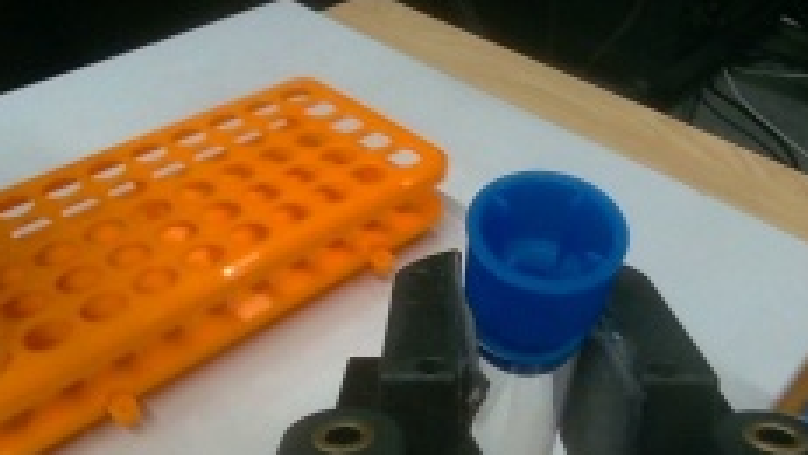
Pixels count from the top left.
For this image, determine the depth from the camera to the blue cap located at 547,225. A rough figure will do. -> ~7 cm
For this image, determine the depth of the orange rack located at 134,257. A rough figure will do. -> ~32 cm
